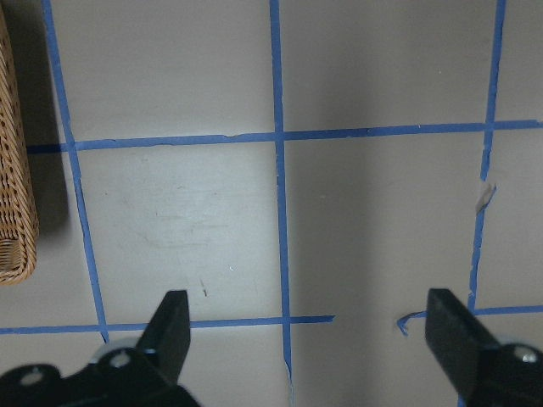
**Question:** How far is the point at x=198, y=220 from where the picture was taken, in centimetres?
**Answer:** 47.8 cm

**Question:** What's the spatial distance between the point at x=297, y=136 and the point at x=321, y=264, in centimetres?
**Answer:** 16.2 cm

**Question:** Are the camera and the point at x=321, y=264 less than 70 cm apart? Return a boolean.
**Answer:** true

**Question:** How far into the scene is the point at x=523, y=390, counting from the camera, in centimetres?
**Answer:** 8.4 cm

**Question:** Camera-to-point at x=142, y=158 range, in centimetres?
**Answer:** 45.8 cm

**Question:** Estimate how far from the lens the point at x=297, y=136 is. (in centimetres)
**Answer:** 45.3 cm

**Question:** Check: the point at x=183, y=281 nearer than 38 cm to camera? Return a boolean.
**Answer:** false

